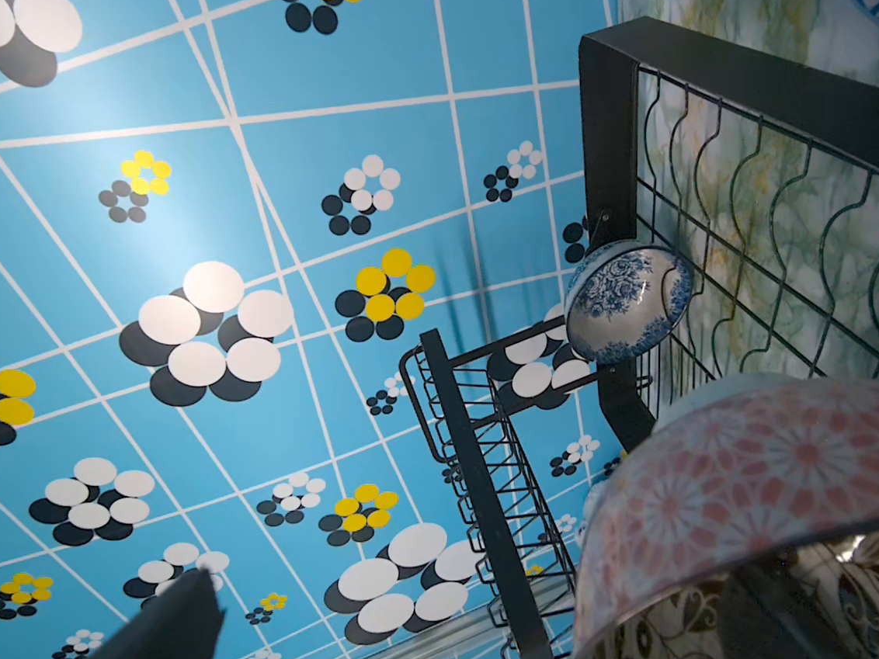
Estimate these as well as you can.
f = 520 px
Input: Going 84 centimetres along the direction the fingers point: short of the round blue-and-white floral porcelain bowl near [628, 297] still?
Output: No.
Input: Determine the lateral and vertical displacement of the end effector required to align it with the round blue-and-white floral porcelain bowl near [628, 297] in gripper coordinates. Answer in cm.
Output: right 15.6 and down 11.9
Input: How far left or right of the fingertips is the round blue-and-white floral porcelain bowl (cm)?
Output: right 15.6
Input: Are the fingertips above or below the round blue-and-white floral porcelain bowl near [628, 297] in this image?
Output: Below.
